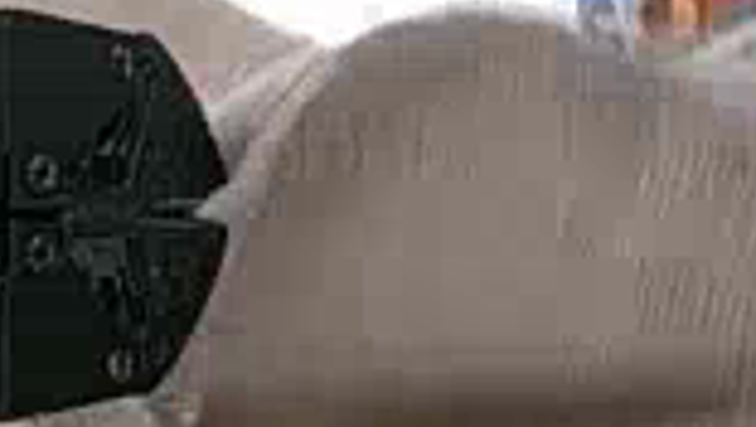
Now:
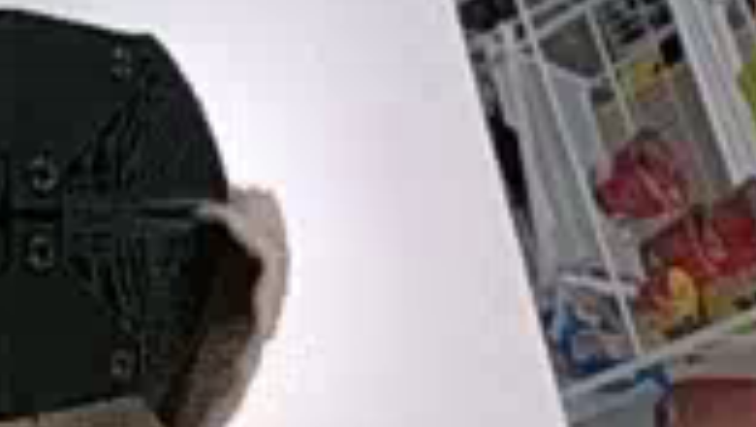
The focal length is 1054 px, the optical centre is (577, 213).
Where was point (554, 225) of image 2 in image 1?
out of view
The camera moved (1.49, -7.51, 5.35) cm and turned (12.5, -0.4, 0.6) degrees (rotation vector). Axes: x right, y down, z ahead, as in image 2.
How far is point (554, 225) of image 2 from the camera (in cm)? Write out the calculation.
Match in image 1: out of view, so can't triangulate
Depth by eye ~ 193.6 cm
